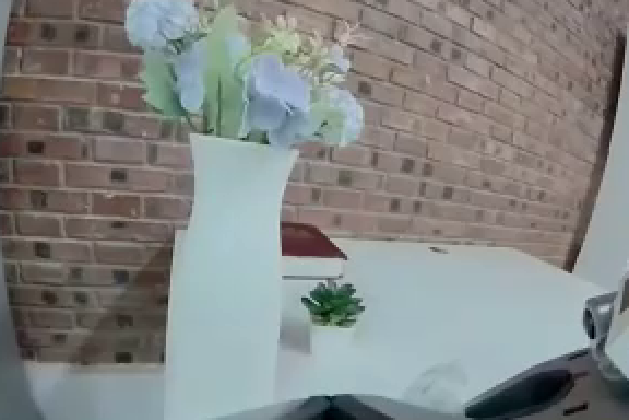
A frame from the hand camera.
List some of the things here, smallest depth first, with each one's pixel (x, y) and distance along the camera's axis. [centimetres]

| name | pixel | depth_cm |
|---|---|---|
| small green potted plant | [333, 309] | 37.4 |
| white vase | [330, 346] | 38.4 |
| dark red book | [306, 252] | 62.4 |

